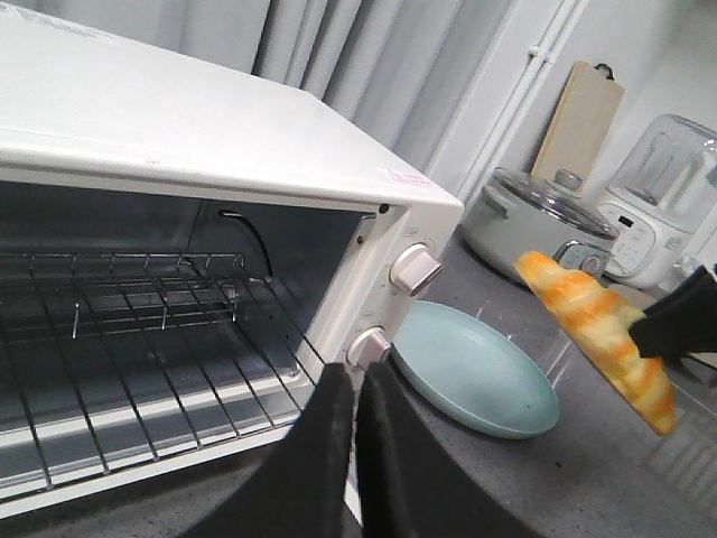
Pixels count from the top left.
the bread horizontal side vs hand ... right
distance from camera to the bread ... 38.7 centimetres
